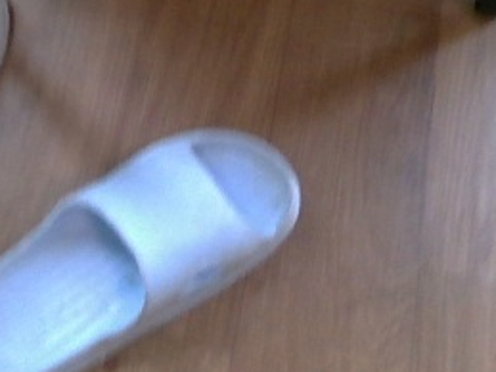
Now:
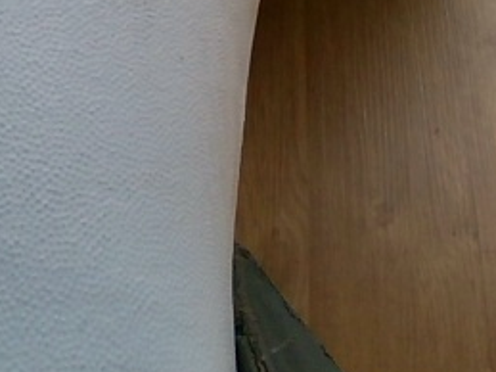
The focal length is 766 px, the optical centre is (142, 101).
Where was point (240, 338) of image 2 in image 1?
on the gripper
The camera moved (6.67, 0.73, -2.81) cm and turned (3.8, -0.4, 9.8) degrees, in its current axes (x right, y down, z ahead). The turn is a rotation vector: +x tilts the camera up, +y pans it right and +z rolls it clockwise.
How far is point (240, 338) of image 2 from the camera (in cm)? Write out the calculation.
Same point in image 1: it moves with the camera, so can't triangulate
Estimated depth ≈ 7.6 cm
